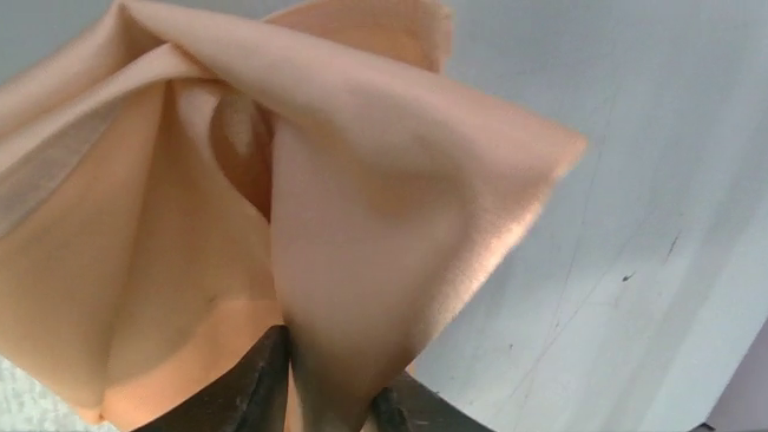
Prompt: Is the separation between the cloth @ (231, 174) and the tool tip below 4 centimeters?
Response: no

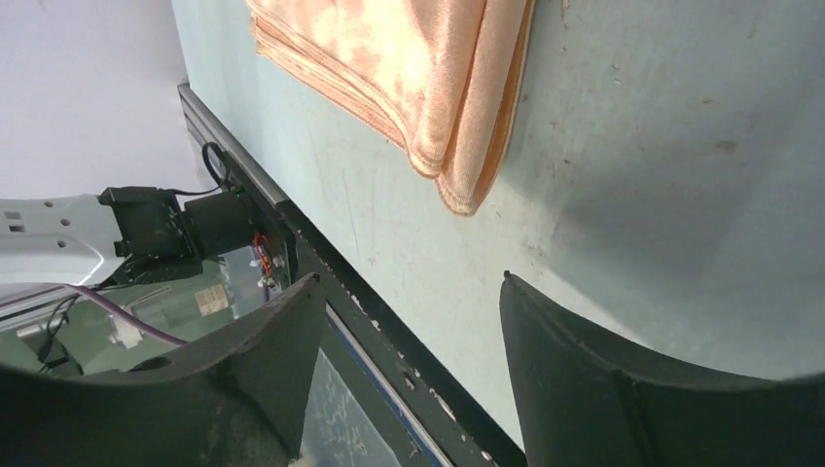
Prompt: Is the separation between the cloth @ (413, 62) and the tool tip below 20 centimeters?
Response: yes

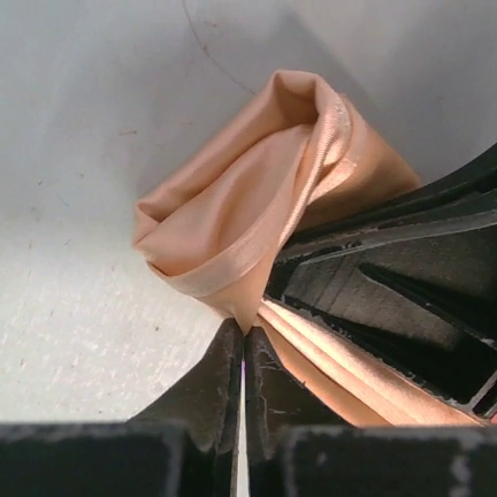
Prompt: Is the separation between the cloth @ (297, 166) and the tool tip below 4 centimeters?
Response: no

